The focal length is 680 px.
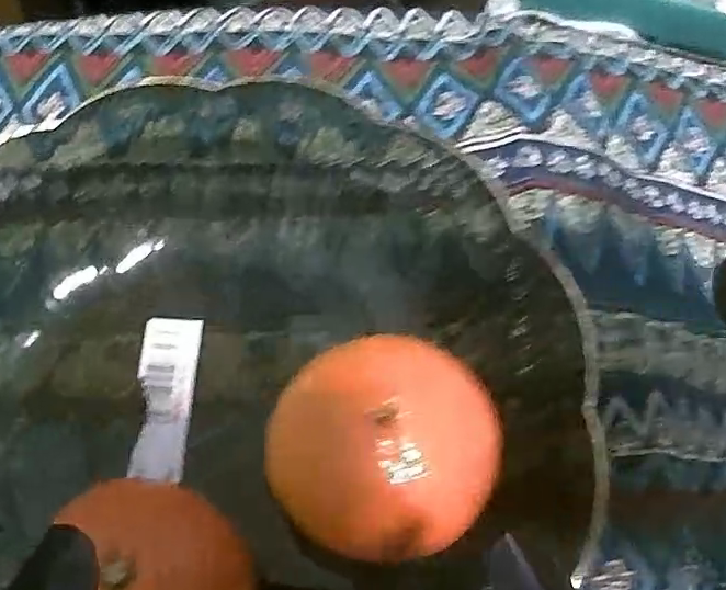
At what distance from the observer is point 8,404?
22.0cm

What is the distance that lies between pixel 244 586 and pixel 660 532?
13.9 centimetres

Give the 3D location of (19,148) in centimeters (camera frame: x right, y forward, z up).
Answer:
(-12.5, 22.2, 5.7)

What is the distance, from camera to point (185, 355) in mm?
236

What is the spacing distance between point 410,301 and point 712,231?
0.17 metres

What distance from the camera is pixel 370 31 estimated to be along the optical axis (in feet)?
1.02

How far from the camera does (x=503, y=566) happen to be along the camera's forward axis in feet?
0.34

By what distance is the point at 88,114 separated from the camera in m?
0.23

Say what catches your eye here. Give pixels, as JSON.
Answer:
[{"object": "glass bowl", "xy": [558, 299]}]

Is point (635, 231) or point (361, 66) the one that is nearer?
point (635, 231)

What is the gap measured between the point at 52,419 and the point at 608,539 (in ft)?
0.65

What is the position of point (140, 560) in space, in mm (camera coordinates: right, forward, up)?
(-55, 154, -67)

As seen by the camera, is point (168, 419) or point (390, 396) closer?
point (390, 396)

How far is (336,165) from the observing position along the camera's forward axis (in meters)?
0.24

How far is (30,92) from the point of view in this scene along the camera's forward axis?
0.898 ft

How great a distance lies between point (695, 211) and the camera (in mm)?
298

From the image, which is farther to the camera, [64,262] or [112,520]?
[64,262]

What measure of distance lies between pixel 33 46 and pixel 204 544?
0.814ft
